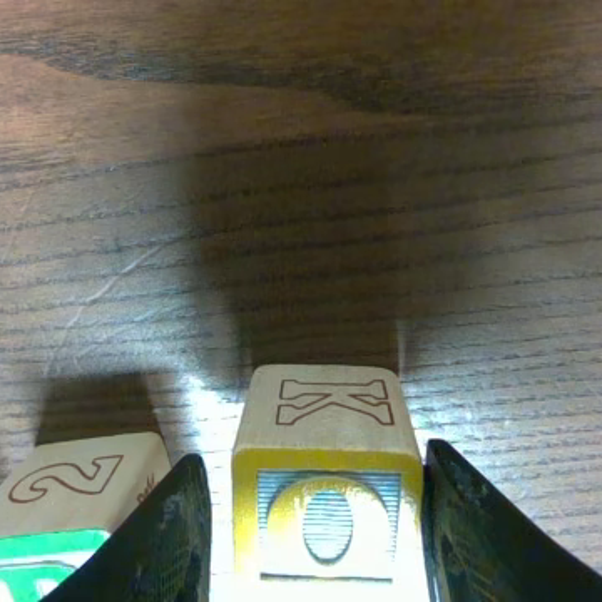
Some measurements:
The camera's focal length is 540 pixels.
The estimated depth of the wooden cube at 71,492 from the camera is 99 millimetres.
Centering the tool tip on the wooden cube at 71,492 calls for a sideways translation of 42 millimetres to the left.
